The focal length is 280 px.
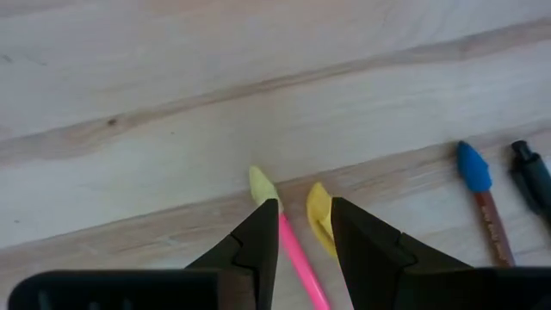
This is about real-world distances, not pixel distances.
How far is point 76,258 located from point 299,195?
11.9 cm

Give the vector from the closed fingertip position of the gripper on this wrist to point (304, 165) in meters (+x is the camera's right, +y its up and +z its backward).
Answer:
(0.003, 0.015, -0.030)

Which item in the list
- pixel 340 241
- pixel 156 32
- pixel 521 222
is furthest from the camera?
pixel 521 222

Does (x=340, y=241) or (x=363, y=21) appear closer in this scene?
(x=340, y=241)

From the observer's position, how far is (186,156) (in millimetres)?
135

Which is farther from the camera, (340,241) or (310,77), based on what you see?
(310,77)

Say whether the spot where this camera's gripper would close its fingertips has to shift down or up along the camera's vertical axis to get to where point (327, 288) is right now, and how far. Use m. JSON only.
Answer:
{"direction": "down", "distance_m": 0.054}

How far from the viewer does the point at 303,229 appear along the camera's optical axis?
146 millimetres

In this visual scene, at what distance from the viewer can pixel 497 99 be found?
5.49 inches

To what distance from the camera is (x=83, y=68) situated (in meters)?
0.12

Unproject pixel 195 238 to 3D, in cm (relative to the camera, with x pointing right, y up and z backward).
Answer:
(-4.2, -4.1, -14.4)

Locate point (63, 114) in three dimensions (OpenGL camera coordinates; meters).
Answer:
(-0.099, 0.020, -0.127)

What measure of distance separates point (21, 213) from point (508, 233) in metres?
0.26

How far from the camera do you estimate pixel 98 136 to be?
13.0cm

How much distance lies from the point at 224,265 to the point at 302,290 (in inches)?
4.38

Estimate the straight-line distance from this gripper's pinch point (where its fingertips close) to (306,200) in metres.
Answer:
0.03

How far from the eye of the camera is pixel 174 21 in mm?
123

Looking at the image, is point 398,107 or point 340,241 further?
point 398,107

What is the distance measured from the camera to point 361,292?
7.9cm

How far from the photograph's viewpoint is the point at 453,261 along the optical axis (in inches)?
2.36

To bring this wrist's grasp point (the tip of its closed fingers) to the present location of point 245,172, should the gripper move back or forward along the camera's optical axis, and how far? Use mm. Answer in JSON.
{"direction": "forward", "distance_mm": 29}

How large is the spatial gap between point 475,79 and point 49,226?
0.22m

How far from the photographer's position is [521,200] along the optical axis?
6.00 inches

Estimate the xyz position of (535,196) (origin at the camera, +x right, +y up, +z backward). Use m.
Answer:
(0.139, -0.021, -0.149)

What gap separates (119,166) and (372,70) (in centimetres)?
13.0

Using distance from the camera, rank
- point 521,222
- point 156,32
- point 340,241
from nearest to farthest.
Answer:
point 340,241 < point 156,32 < point 521,222

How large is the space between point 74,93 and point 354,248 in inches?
5.32
